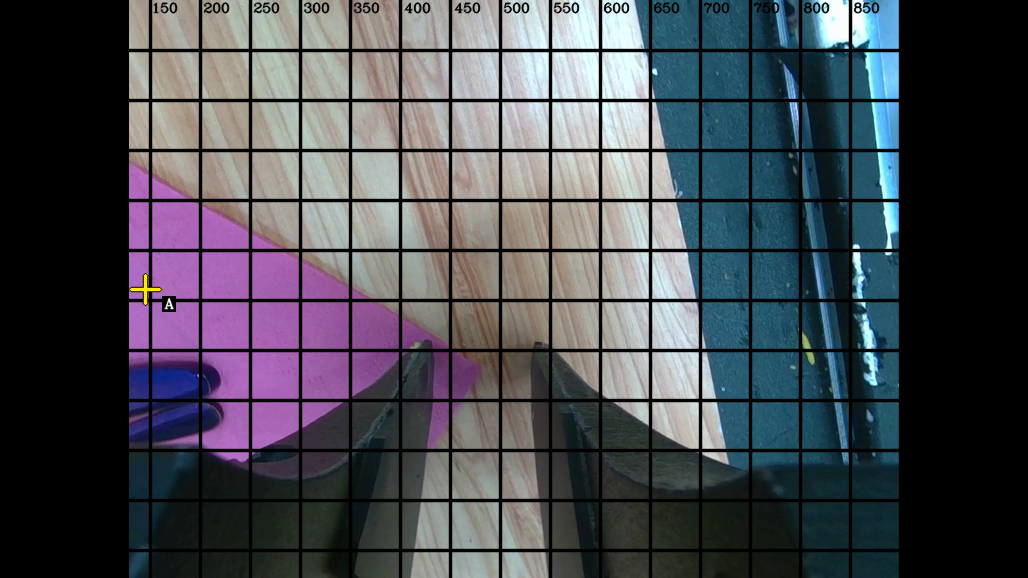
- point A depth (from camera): 16.0 centimetres
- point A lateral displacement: left: 10.4 centimetres
